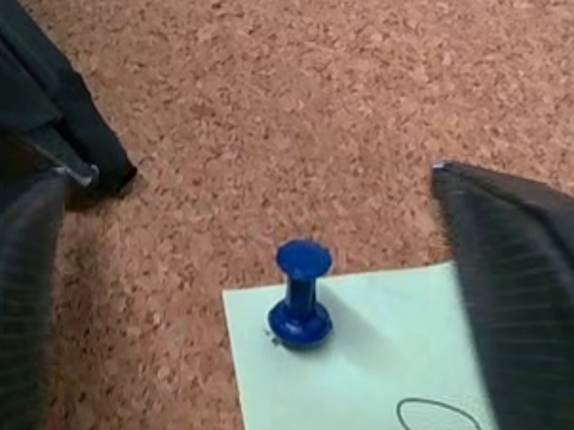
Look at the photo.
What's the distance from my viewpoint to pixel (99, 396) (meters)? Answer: 0.096 m
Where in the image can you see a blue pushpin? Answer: (299, 290)
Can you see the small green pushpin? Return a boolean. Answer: false
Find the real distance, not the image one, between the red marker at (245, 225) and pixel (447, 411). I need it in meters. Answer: This photo doesn't show any red marker.
